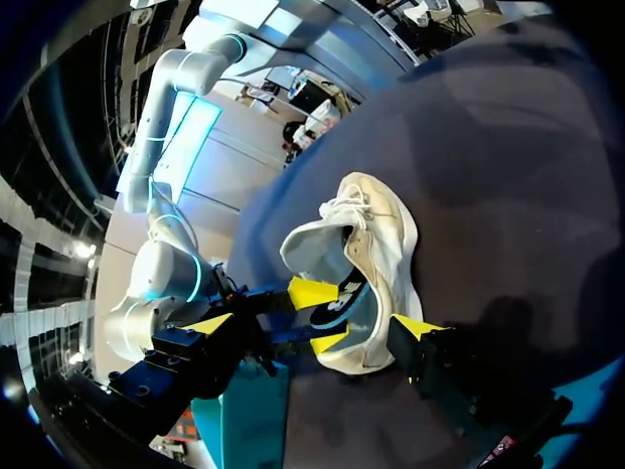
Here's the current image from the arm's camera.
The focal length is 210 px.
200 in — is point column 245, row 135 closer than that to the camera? Yes.
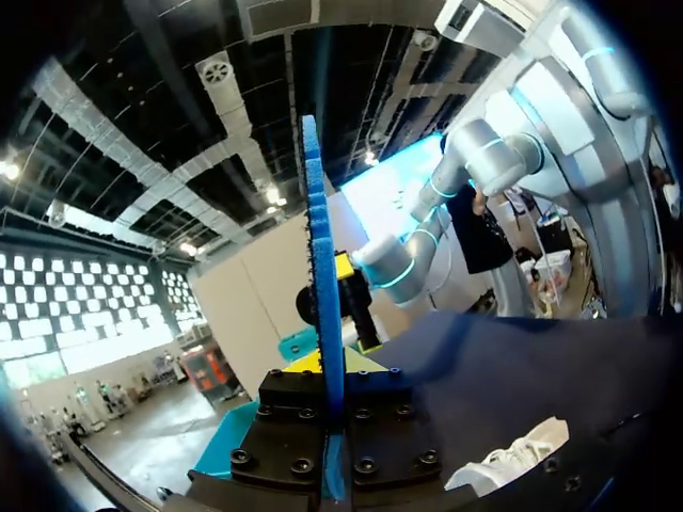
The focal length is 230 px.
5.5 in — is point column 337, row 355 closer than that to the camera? Yes.
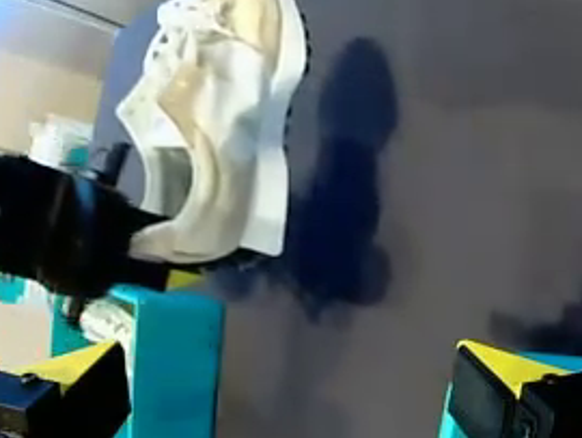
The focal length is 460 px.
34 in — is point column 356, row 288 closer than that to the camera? Yes.
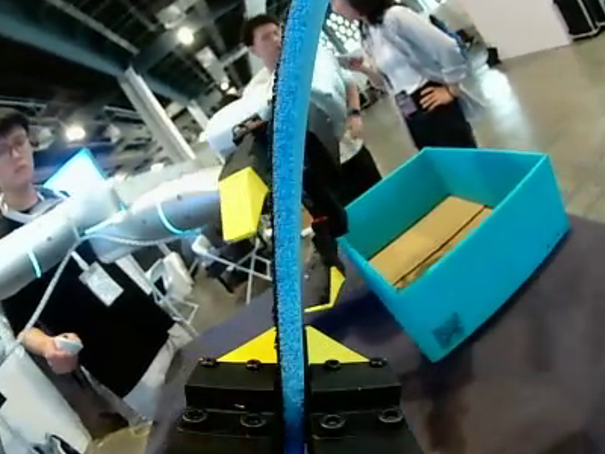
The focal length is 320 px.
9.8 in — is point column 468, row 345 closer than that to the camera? No.
